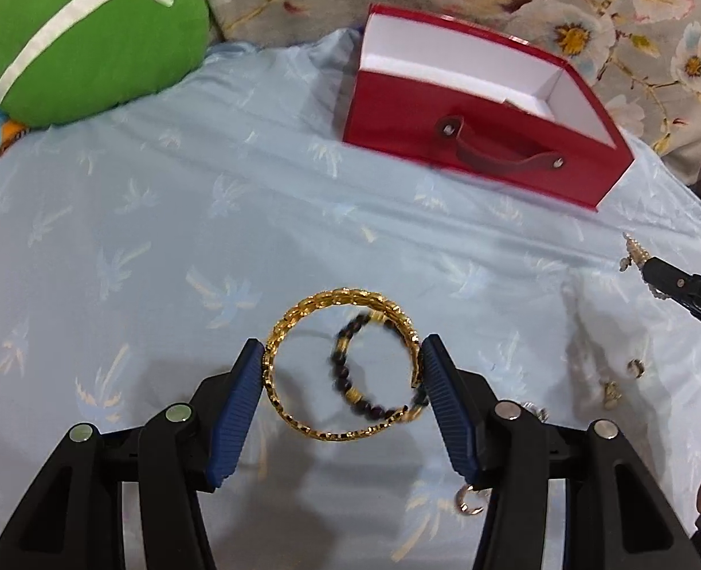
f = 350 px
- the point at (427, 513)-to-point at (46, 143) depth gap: 11.9 centimetres
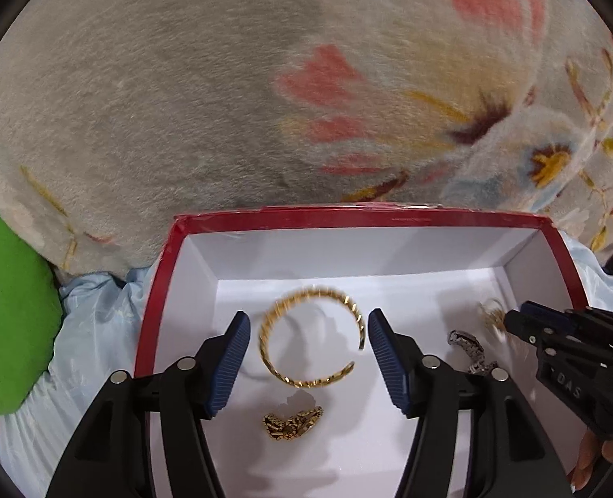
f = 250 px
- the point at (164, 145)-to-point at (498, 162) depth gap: 2.8 centimetres
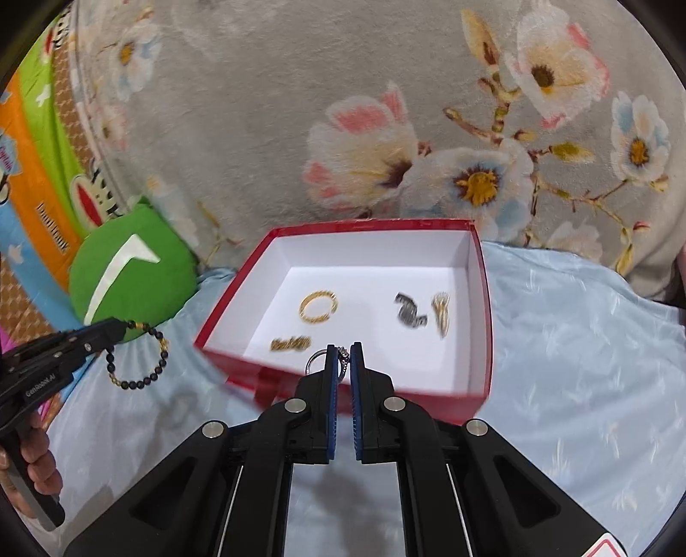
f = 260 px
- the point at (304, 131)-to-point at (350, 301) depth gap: 7.6 centimetres
